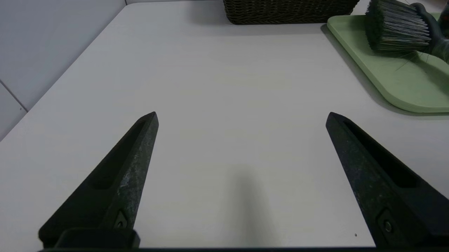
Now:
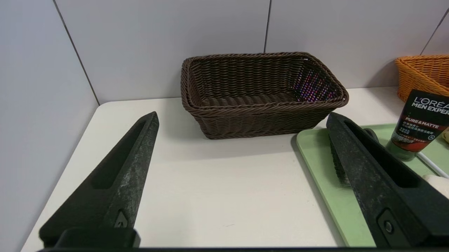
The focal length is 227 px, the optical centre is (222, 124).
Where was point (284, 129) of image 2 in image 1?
[314, 14]
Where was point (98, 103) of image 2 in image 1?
[125, 3]
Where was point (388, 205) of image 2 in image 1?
on the gripper
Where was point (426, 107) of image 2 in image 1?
out of view
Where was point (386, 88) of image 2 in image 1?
out of view
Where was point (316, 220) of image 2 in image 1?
[345, 77]
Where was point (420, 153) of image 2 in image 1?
out of view
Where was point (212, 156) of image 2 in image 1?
[237, 35]
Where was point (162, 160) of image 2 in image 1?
[186, 36]
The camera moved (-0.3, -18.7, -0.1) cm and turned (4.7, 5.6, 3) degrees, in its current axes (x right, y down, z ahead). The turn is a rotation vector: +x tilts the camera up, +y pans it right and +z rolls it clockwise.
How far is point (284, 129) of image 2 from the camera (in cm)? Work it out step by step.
Match in image 1: (314, 14)
Lens distortion: small
Corrected for the turn = (314, 14) rotated by (-4.7, -5.6, -3) degrees = (281, 35)
Disparity in y = 35 - 129 = -94 px
Pixels from centre = 35 - 124 = -89 px
Depth = (focal length * move down - pixels from centre * move ahead) / disparity = (227 * (-18.7) - (-89) * (-0.1)) / (-94) = (-4244.9 - 8.9) / (-94) = -4253.8 / (-94) = 45.3 cm
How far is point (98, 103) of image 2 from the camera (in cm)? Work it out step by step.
Match in image 1: (125, 3)
Lens distortion: small
Corrected for the turn = (125, 3) rotated by (-4.7, -5.6, -3) degrees = (96, 27)
Disparity in y = 27 - 103 = -76 px
Pixels from centre = 27 - 124 = -97 px
Depth = (focal length * move down - pixels from centre * move ahead) / disparity = (227 * (-18.7) - (-97) * (-0.1)) / (-76) = (-4244.9 - 9.7) / (-76) = -4254.6 / (-76) = 56.0 cm
